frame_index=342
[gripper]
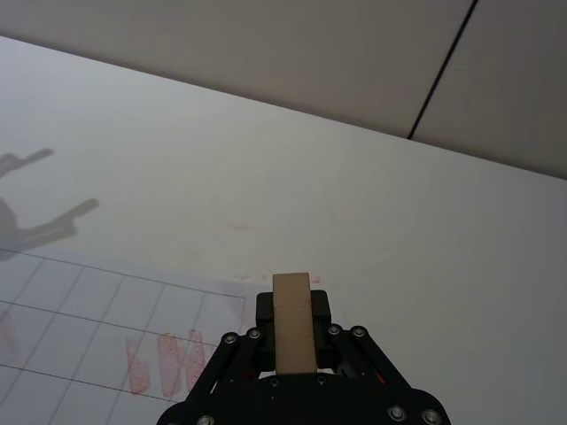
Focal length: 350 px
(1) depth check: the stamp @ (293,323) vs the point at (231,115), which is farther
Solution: The point at (231,115)
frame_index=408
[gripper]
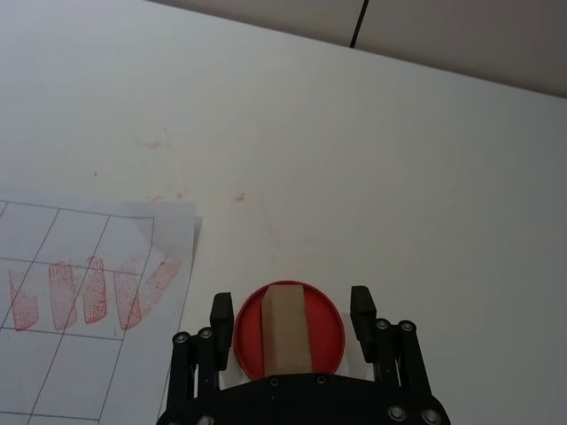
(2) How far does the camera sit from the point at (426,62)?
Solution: 35.4 cm
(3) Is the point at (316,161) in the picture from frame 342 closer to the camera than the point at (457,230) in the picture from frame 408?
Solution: No
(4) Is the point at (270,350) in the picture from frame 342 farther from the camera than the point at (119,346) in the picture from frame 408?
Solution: No
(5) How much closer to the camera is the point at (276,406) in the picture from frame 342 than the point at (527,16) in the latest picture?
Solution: 20.1 cm
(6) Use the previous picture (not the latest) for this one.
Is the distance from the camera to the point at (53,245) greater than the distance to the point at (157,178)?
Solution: No
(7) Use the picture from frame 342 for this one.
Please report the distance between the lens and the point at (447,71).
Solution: 33.0 cm
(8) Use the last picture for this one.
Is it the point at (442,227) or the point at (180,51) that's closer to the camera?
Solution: The point at (442,227)
